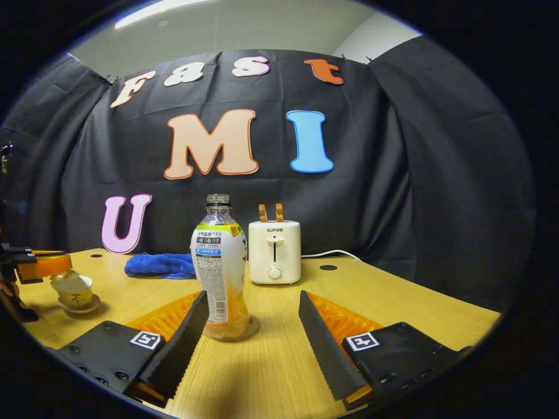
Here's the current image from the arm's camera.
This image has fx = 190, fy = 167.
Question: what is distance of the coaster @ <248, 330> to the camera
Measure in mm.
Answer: 210

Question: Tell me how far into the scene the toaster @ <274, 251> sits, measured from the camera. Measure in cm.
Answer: 41.2

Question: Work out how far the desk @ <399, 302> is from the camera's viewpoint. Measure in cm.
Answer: 25.7

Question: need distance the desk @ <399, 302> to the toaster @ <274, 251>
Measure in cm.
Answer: 30.0

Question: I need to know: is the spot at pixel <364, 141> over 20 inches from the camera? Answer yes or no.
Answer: Yes.

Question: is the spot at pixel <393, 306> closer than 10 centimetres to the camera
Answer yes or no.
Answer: No.

